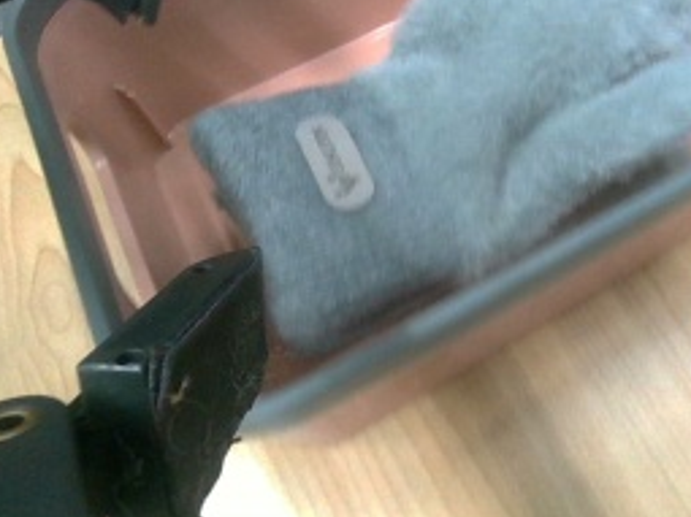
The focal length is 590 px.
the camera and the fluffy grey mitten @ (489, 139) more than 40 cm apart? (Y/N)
N
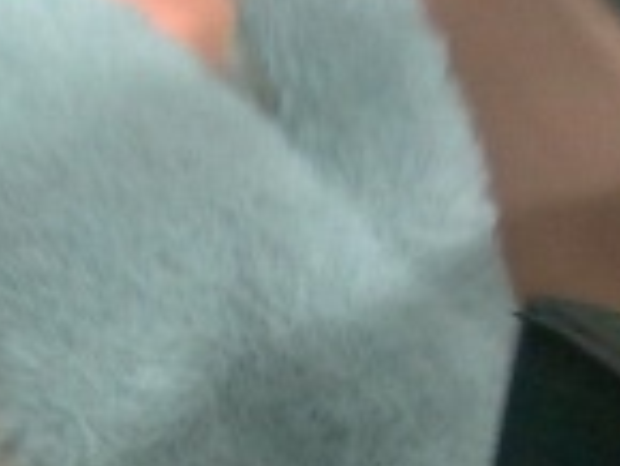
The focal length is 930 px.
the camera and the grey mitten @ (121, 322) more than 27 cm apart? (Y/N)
N
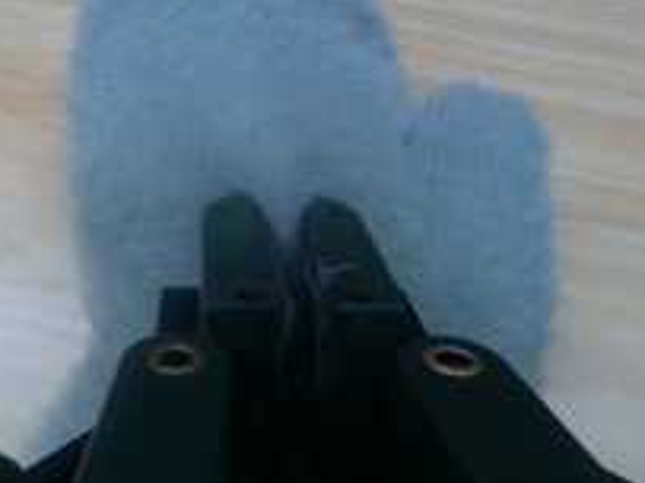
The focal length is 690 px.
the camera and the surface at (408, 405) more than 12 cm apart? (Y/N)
N
